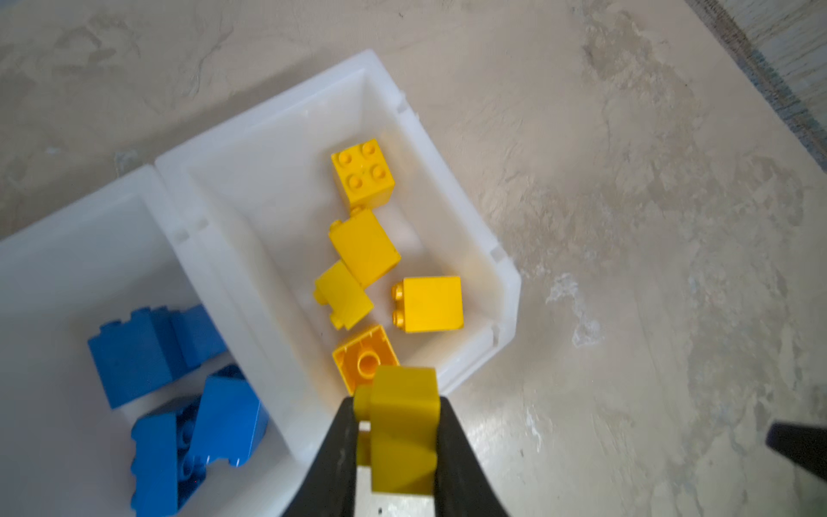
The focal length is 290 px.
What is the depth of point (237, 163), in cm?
15.3
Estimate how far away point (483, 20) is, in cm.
26.6
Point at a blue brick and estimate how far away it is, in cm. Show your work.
Position in the image: (136, 350)
Opposite edges: (125, 322), (155, 389)
Size in the image = sqrt((155 - 125)^2 + (389 - 322)^2) = 73 px
Physical size ≈ 3.8 cm
Distance from the camera = focal length * physical size / size in the image = 290 * 3.8 / 73 = 15.1 cm
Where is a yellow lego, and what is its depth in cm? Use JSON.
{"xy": [429, 297], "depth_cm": 18.6}
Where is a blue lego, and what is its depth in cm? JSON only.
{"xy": [168, 474], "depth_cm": 15.2}
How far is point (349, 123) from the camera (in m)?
0.185
